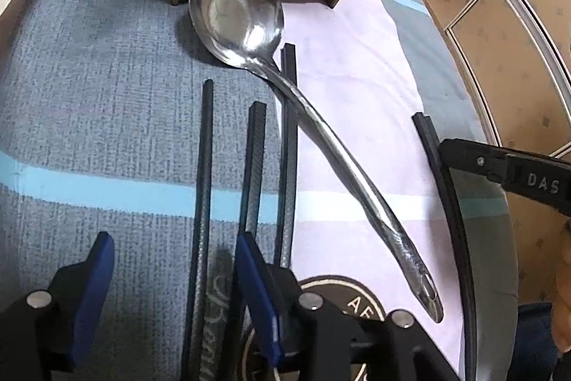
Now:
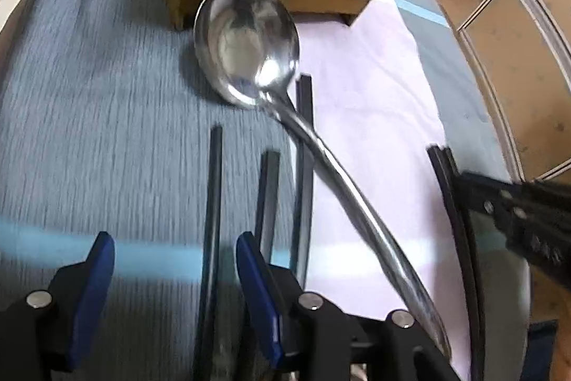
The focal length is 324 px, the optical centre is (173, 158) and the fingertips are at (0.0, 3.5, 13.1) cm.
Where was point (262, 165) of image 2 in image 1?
[250, 117]
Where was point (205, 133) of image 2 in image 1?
[198, 88]
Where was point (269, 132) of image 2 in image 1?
[256, 89]
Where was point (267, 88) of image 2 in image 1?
[254, 53]
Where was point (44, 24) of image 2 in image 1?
out of view
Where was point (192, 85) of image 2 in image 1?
[186, 48]
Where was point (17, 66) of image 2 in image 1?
[27, 27]
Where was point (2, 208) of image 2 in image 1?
[8, 146]
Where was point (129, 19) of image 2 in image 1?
out of view
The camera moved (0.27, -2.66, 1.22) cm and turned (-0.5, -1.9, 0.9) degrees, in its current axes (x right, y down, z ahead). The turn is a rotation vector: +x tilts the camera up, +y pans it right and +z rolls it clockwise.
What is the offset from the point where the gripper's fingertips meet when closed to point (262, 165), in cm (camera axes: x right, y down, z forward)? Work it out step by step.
Same point in image 1: (250, 117)
Lens distortion: small
Without the rotation = (250, 117) rotated by (0.5, 1.9, -0.9) degrees = (261, 112)
Shift in y = 112 - 165 = -53 px
Pixels from centre = 112 - 158 = -46 px
Depth = (focal length * move down - pixels from centre * move ahead) / shift = (324 * (-2.66) - (-46) * 1.22) / (-53) = (-861.84 - (-56.12)) / (-53) = -805.72 / (-53) = 15.2 cm
Right of the camera = (x - centre x) * depth / focal length = (262 - 173) * 15.2 / 324 = 4.2 cm
Down from the camera = (y - centre y) * depth / focal length = (165 - 158) * 15.2 / 324 = 0.3 cm
Offset = (right, down, depth) - fingertips = (4.2, 0.3, 15.2) - (0.0, 3.5, 13.1) = (4.2, -3.2, 2.1) cm
Between the fingers? no
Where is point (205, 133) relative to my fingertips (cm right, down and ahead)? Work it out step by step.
Same point in image 1: (198, 88)
Lens distortion: small
Without the rotation = (198, 88) rotated by (0.5, 1.9, -0.9) degrees = (208, 84)
Shift in y = 84 - 133 = -49 px
Pixels from centre = 84 - 158 = -74 px
Depth = (focal length * move down - pixels from centre * move ahead) / shift = (324 * (-2.66) - (-74) * 1.22) / (-49) = (-861.84 - (-90.28)) / (-49) = -771.56 / (-49) = 15.7 cm
Right of the camera = (x - centre x) * depth / focal length = (205 - 173) * 15.7 / 324 = 1.6 cm
Down from the camera = (y - centre y) * depth / focal length = (133 - 158) * 15.7 / 324 = -1.2 cm
Offset = (right, down, depth) - fingertips = (1.6, -1.2, 15.7) - (0.0, 3.5, 13.1) = (1.6, -4.7, 2.6) cm
Between the fingers? no
